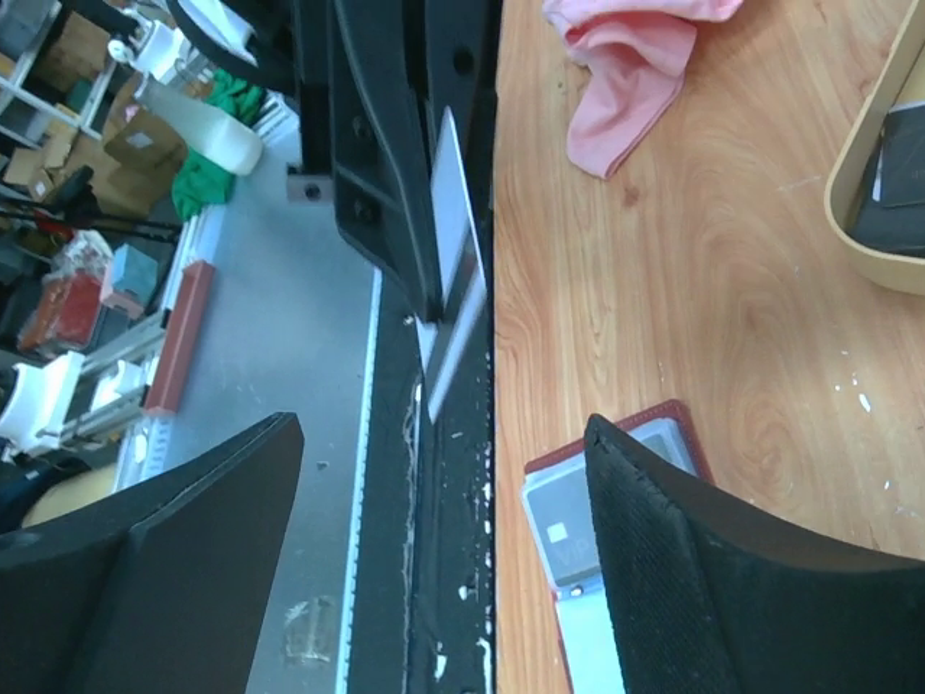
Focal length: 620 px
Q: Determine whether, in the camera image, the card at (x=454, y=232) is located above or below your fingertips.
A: The card at (x=454, y=232) appears above the fingertips in the camera image.
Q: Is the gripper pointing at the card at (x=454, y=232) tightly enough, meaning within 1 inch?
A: yes
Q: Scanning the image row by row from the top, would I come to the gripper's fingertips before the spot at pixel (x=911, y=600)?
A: Yes.
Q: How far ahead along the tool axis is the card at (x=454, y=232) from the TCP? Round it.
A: The approach depth from the fingertips to the card at (x=454, y=232) is about 2 inches.
